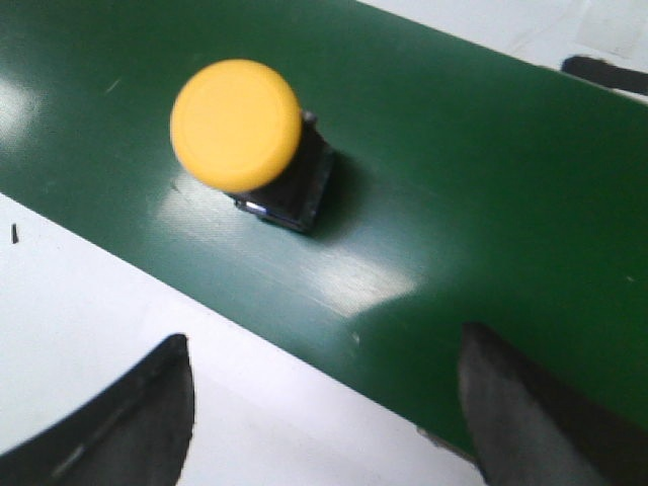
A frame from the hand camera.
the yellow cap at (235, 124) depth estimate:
5.0 inches.
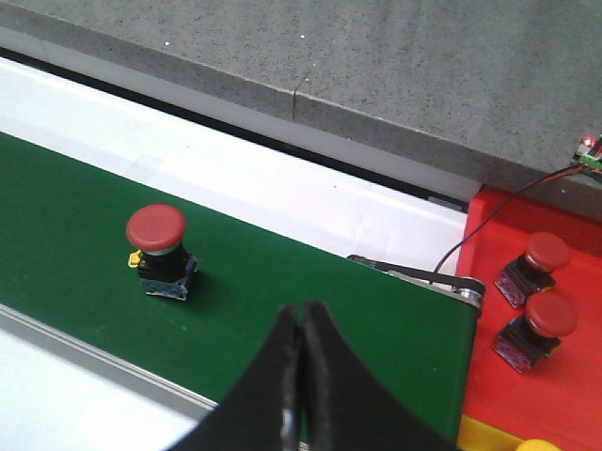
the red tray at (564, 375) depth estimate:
16.1 inches.
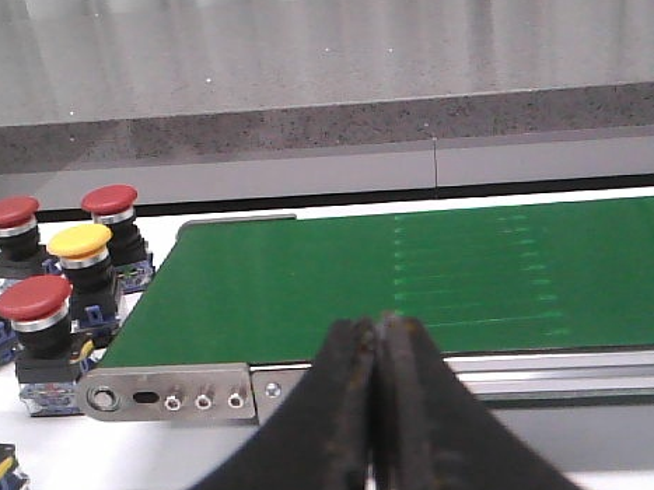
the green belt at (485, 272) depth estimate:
14.3 inches.
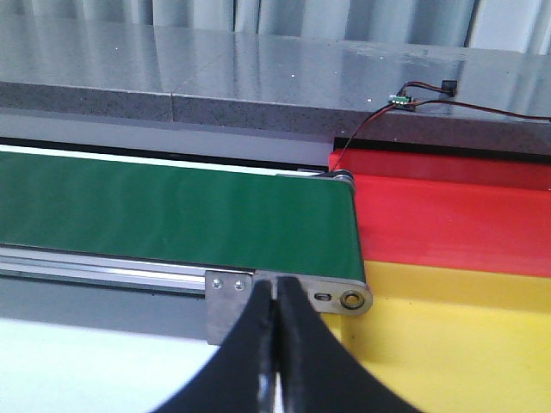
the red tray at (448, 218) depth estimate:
19.4 inches.
